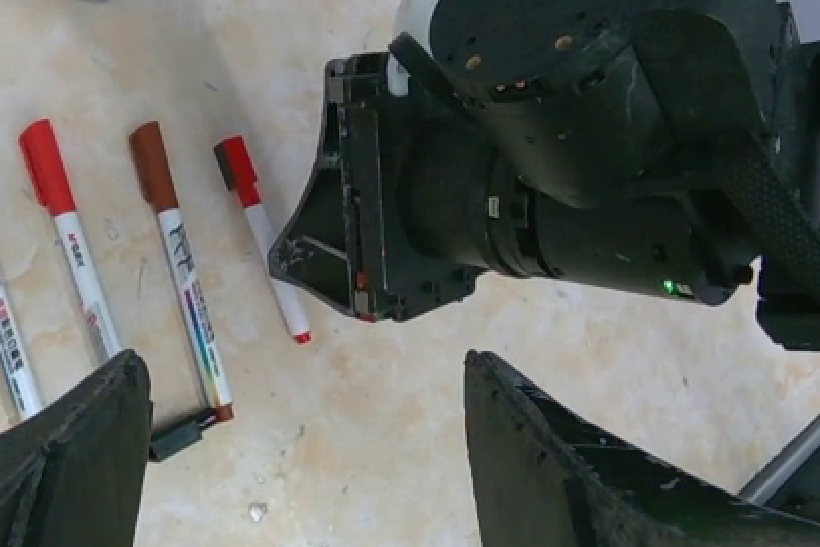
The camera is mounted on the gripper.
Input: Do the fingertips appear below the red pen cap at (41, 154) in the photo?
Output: Yes.
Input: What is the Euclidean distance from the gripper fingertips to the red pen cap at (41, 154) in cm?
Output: 23.1 cm from the fingertips.
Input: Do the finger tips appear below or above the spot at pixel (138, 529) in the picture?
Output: The finger tips appear above the spot at pixel (138, 529) in the picture.
